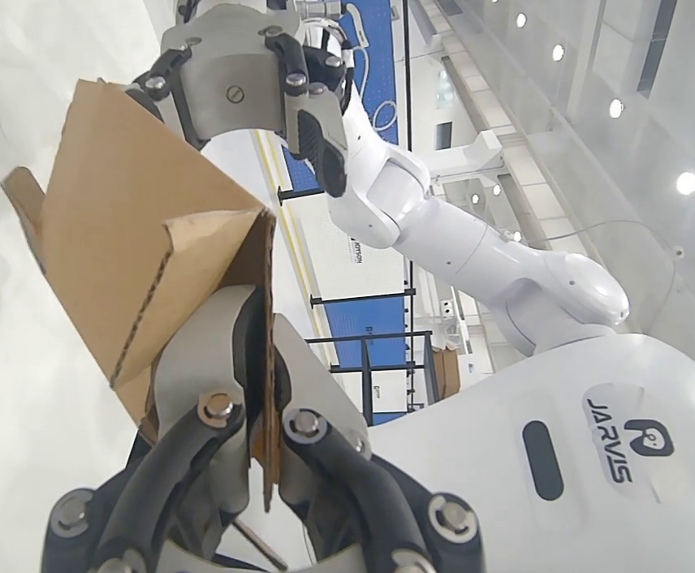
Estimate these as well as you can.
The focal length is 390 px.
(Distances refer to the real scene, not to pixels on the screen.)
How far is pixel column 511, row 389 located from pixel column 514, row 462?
Roughly 7.6 centimetres.

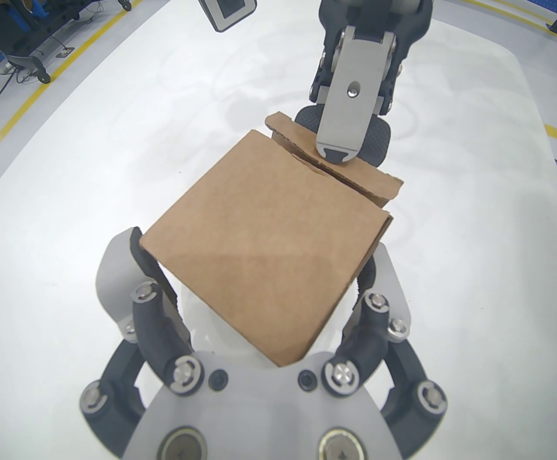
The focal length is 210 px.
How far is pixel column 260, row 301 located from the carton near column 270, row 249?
Roughly 2.2 centimetres.

